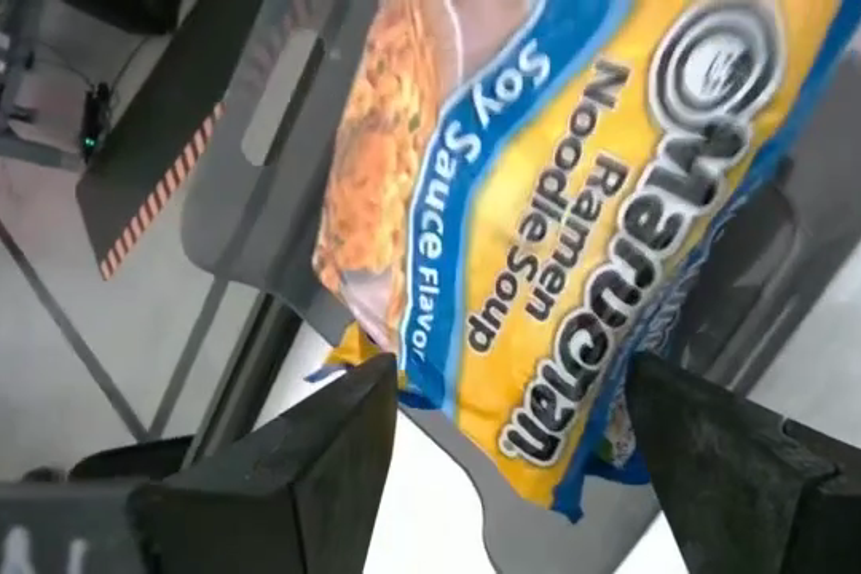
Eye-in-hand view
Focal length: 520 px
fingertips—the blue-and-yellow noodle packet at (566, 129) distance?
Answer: About 5.2 cm from the blue-and-yellow noodle packet at (566, 129).
